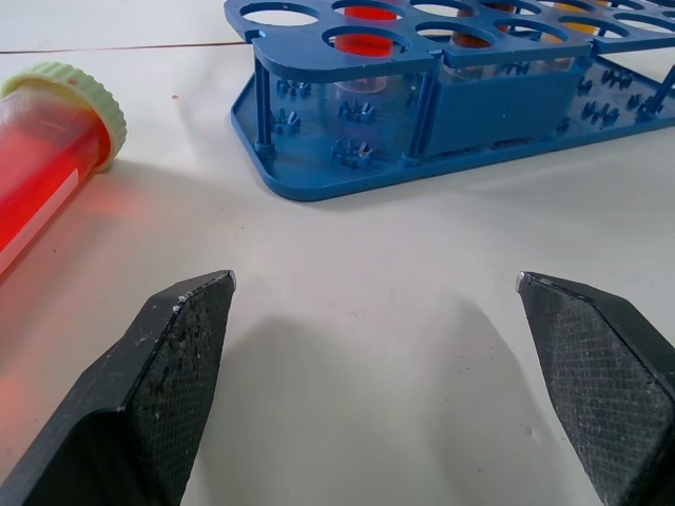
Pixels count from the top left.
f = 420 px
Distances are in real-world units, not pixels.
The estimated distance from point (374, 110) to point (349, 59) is 6.8cm.
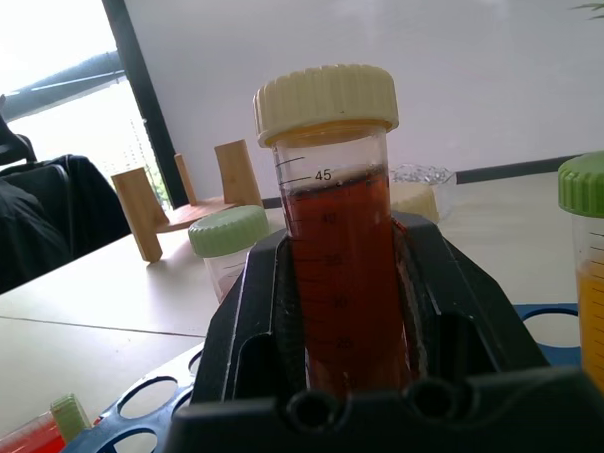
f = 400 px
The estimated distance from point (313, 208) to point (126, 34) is 94.7cm.
